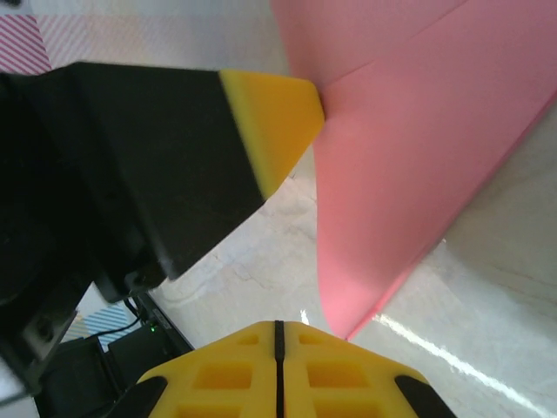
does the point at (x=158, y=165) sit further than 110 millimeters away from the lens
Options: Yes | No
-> No
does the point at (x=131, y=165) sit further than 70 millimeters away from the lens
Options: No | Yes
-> Yes
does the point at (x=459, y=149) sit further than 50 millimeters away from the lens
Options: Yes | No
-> Yes
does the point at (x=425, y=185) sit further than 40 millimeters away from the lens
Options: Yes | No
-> Yes
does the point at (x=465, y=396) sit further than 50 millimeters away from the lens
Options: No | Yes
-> Yes
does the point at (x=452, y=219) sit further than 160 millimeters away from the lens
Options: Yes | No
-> No
